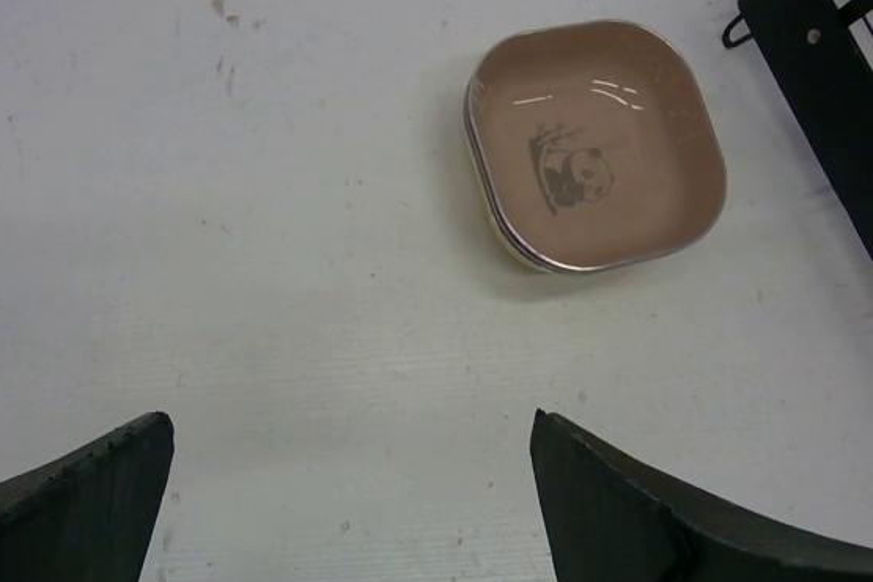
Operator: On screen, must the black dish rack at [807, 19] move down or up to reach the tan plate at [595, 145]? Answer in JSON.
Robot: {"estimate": "down"}
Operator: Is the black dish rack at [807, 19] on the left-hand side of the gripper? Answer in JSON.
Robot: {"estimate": false}
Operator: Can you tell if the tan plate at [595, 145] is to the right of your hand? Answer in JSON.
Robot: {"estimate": true}
